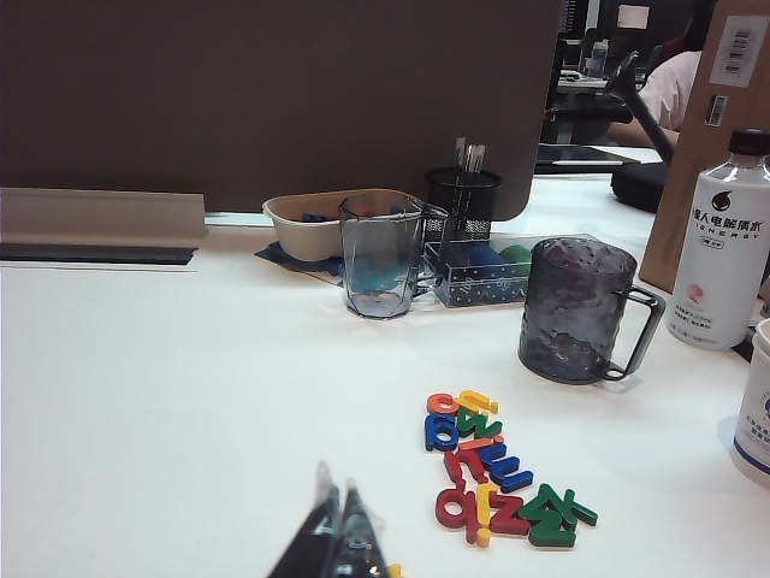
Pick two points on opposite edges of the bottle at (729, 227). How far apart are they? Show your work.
Physical size ≈ 19.4 cm
Opposite edges: (703, 347), (752, 127)
Size in pixels = √((752 − 703)² + (347 − 127)²) = 225 px
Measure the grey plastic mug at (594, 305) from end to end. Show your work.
Physical size ≈ 11.4 cm
Opposite edges: (583, 383), (603, 243)
Size in pixels = √((603 − 583)² + (383 − 243)²) = 141 px
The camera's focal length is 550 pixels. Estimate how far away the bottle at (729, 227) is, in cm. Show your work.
Distance from the camera = focal length × physical size / size in pixels = 550 × 19.4 / 225 = 47.4 cm
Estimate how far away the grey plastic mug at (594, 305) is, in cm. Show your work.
Distance from the camera = focal length × physical size / size in pixels = 550 × 11.4 / 141 = 44.5 cm
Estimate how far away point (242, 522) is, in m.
0.301
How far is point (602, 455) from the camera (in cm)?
36.7
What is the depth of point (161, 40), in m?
0.622
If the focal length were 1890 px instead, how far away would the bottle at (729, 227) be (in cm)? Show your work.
Distance from the camera = focal length × physical size / size in pixels = 1890 × 19.4 / 225 = 163.0 cm
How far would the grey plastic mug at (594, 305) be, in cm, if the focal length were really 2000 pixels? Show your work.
Distance from the camera = focal length × physical size / size in pixels = 2000 × 11.4 / 141 = 161.7 cm
